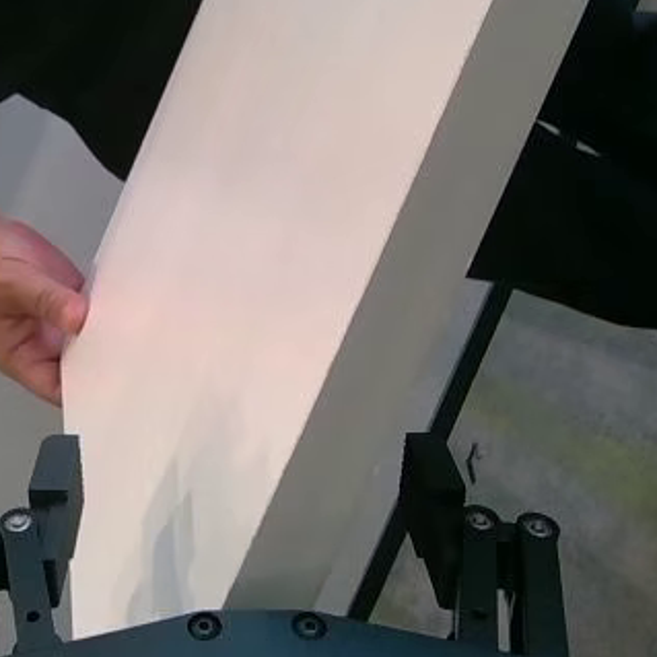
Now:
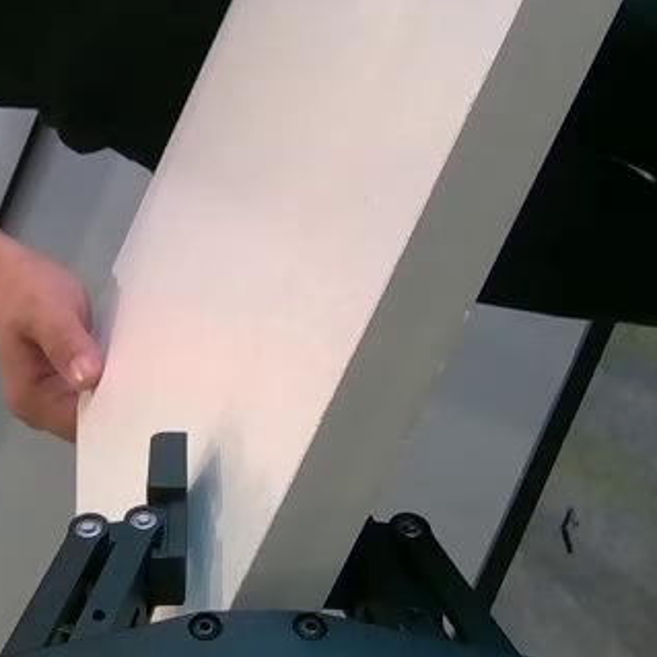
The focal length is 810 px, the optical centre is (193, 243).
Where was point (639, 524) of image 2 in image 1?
[532, 451]
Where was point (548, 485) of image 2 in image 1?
[457, 423]
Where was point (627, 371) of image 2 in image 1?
[527, 317]
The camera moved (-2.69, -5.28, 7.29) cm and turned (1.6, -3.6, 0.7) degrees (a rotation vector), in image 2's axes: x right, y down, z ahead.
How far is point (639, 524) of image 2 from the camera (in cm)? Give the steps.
Match in image 1: (532, 451)
Lens distortion: small
Corrected for the turn = (532, 451) rotated by (-1.6, 3.6, -0.7) degrees = (599, 477)
Parallax in y = 477 - 524 = -47 px
Pixels from centre = 477 - 243 = 234 px
Depth = (focal length * move down - pixels from centre * move ahead) / parallax = (810 * (-5.28) - 234 * 7.29) / (-47) = (-4276.8 - 1705.86) / (-47) = -5982.66 / (-47) = 127.3 cm
